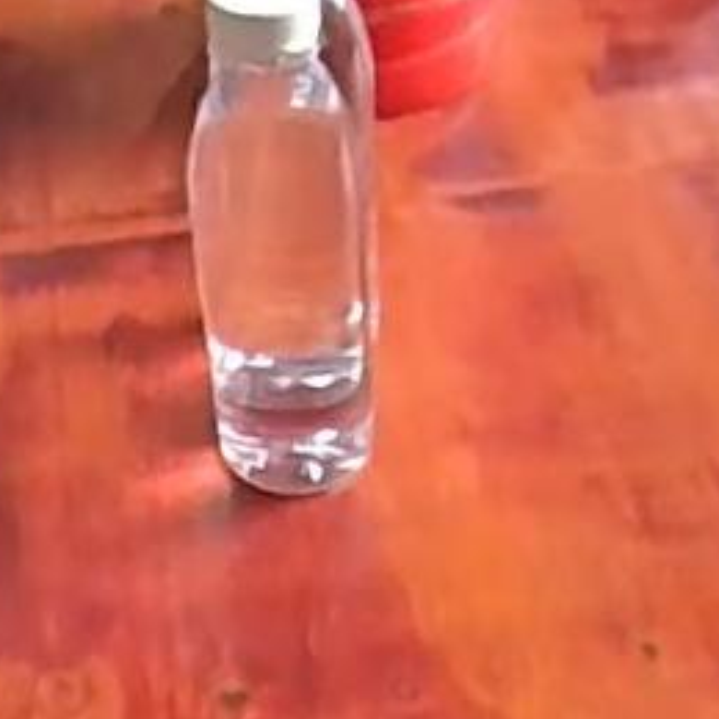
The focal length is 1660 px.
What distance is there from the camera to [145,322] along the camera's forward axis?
656 millimetres

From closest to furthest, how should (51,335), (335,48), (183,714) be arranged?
(183,714) → (335,48) → (51,335)

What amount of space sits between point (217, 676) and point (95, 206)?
0.26m

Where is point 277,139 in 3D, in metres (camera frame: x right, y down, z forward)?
(-0.025, -0.066, 0.514)

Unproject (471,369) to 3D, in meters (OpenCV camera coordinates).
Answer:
(0.042, 0.004, 0.626)

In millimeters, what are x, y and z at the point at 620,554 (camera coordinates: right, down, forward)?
(87, 65, 554)

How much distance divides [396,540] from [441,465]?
38 mm

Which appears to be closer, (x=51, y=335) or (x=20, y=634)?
(x=20, y=634)

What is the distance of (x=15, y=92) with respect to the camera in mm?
772

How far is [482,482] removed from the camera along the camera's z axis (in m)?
0.58

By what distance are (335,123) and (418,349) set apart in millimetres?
138

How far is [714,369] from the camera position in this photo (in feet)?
2.05

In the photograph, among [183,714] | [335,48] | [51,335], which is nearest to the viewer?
[183,714]

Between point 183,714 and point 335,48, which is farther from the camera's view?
point 335,48

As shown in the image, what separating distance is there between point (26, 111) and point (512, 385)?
27.9 cm

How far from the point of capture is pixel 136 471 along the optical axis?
1.940 feet

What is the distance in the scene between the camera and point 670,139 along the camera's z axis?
28.55 inches

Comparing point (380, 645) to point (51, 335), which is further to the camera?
point (51, 335)

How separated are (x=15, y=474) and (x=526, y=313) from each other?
8.05 inches

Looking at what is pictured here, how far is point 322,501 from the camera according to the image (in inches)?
22.78

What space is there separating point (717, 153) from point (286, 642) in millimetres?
309

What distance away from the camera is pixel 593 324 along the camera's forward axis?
0.64 metres

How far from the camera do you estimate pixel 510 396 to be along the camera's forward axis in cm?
61.6
